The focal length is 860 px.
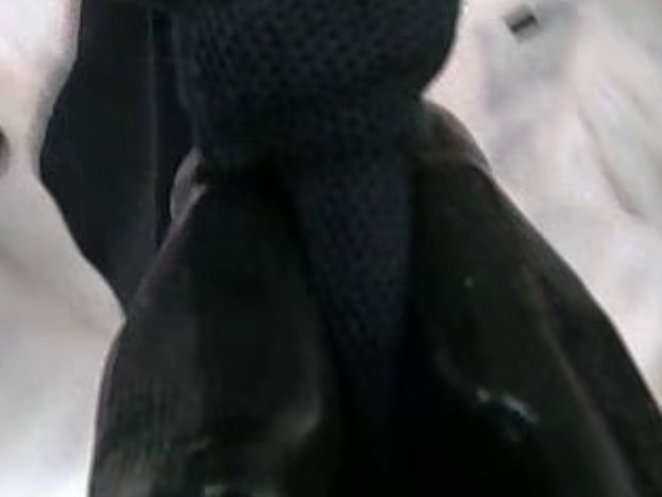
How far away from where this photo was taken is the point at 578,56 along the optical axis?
107.9 cm

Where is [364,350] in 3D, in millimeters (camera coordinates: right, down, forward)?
(2, 7, 61)

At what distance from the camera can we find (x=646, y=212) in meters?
1.067

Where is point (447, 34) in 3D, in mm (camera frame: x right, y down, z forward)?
(9, -16, 65)

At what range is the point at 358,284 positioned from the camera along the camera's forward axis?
0.062 metres

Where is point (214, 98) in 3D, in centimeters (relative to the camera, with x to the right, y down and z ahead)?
(-0.9, -1.1, 6.4)

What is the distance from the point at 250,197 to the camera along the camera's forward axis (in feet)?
0.218

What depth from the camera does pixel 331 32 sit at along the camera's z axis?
6.0cm

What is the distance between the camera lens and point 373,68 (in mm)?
62

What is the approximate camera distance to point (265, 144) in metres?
0.065

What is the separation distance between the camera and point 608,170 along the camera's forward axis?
1063mm

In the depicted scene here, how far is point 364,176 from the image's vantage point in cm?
6.4
